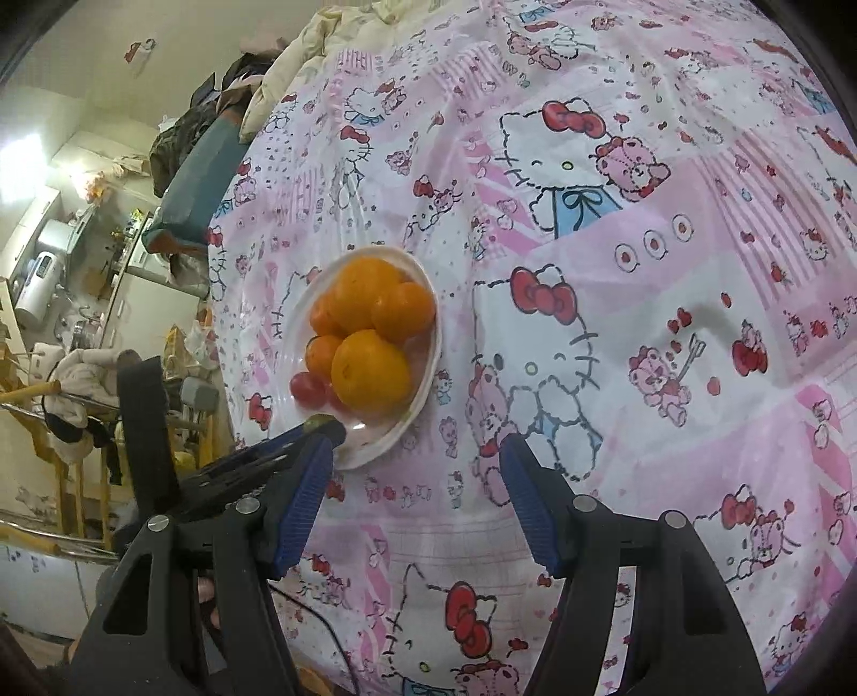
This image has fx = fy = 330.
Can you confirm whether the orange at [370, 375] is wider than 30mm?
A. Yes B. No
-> A. Yes
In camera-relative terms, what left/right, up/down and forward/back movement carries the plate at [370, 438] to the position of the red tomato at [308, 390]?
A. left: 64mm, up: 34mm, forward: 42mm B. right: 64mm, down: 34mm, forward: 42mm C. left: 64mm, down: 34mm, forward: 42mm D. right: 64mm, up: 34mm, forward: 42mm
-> A. left: 64mm, up: 34mm, forward: 42mm
